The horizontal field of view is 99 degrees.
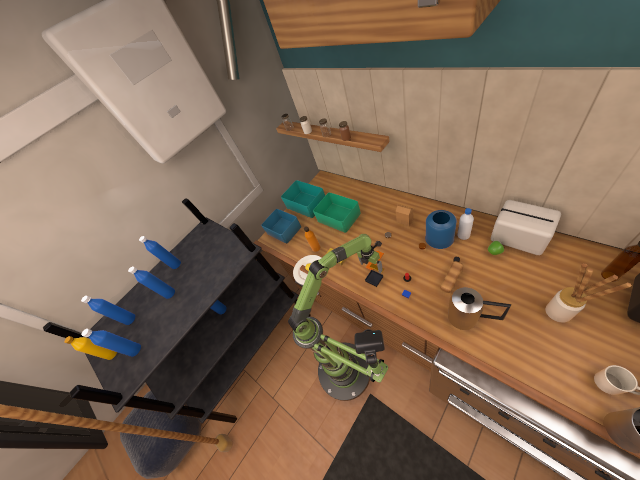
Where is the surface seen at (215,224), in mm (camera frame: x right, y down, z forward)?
(-749, -111, 1966)

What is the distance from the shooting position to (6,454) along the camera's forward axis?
6.379 feet

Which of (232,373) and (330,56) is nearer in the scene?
(232,373)

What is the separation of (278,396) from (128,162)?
208.6cm

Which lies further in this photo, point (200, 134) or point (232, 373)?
point (200, 134)

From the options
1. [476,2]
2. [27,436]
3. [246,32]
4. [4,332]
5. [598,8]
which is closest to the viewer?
[476,2]

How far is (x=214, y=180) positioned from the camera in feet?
8.049

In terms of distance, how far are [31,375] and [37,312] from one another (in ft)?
1.606

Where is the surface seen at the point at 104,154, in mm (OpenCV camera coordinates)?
(-1406, -558, 1791)

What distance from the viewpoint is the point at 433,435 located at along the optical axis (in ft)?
5.924

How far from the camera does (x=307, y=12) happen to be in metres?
1.432

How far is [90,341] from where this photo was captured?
4.642ft

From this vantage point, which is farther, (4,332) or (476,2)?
(4,332)

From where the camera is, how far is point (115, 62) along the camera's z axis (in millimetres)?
1521

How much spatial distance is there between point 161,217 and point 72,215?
543 mm

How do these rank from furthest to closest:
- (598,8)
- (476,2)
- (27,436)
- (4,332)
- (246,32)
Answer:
1. (246,32)
2. (4,332)
3. (27,436)
4. (598,8)
5. (476,2)

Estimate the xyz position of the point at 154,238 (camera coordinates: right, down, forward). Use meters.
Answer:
(-1.340, -0.012, 2.222)

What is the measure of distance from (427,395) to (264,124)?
266.7 cm

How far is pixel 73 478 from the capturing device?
90.59 inches

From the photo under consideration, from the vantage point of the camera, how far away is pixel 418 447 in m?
1.782

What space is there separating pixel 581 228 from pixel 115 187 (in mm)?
2770

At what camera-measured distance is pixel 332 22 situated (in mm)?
1393

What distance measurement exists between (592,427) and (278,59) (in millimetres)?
3118
